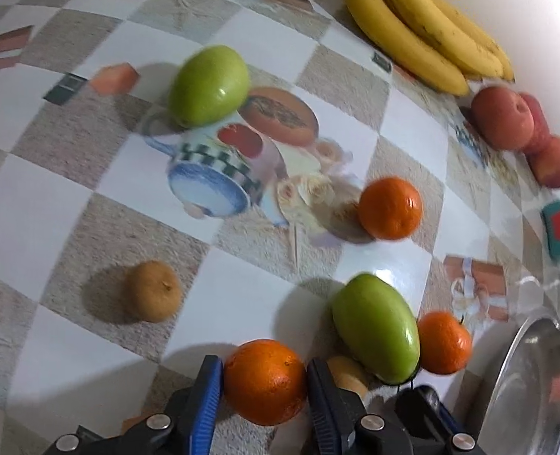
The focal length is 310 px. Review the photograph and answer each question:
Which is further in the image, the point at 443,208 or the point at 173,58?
the point at 443,208

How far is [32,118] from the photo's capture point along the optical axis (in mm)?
131

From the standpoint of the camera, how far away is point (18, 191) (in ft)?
0.392

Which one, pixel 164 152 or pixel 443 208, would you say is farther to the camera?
pixel 443 208

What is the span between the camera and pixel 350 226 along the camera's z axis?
0.177 m

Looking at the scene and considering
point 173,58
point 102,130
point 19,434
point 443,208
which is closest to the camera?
point 19,434

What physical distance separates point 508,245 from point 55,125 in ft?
1.205

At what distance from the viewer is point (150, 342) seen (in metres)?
0.124

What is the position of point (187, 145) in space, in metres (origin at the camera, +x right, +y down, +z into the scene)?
(-0.048, -0.046, 0.158)

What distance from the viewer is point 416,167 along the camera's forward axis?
21.0 cm

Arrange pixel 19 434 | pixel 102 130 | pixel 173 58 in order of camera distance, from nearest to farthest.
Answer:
pixel 19 434 < pixel 102 130 < pixel 173 58

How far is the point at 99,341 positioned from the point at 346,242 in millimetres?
139

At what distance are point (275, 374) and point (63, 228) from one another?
12.0 cm

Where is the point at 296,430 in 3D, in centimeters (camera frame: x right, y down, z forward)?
(1.0, 10.2, 13.3)

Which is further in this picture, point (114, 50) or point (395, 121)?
point (395, 121)

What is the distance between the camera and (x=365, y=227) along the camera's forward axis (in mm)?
167

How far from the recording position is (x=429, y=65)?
236mm

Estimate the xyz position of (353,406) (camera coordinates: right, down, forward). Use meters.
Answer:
(0.023, 0.053, 0.079)

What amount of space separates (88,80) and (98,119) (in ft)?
0.117

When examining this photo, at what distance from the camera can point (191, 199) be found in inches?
5.91

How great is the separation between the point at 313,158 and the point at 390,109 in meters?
0.091

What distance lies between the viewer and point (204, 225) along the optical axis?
0.149 metres

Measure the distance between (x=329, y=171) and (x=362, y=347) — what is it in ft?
0.338
